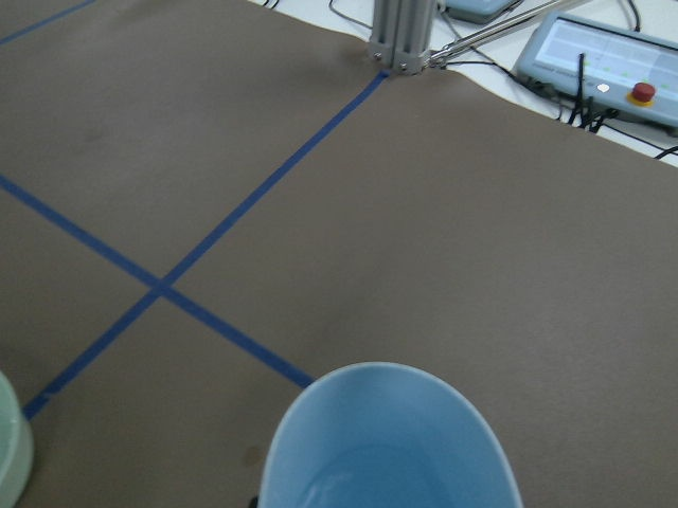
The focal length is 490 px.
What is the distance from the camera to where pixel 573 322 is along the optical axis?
0.372m

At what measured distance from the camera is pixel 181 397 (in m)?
0.324

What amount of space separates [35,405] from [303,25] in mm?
509

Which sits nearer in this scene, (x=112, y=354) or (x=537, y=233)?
(x=112, y=354)

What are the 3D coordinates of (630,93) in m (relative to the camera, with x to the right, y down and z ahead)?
(0.335, -0.182, 0.559)

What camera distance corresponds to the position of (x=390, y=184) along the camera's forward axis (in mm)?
452

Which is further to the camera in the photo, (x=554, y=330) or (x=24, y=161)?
(x=24, y=161)

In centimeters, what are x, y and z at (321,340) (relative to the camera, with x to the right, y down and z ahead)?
(-1.3, 6.4, 35.4)

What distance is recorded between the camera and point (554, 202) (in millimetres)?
447

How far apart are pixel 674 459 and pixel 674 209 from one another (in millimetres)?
240

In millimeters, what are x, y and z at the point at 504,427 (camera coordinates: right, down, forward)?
(109, 115, 321)

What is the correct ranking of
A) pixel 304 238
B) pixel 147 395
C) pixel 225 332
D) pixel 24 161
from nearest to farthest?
1. pixel 147 395
2. pixel 225 332
3. pixel 304 238
4. pixel 24 161

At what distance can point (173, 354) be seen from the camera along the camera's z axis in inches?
13.47

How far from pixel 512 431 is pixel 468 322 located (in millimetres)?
82

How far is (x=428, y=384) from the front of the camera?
166 mm

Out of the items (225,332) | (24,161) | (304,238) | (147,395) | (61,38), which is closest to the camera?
(147,395)

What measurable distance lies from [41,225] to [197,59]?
0.879 feet

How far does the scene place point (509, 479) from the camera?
15.1 centimetres

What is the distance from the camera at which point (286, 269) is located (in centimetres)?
39.0

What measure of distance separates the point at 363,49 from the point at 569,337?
0.404 metres

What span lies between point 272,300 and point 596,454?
24.3 cm

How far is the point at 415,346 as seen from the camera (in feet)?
1.160

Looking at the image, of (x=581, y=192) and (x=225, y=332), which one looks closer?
(x=225, y=332)
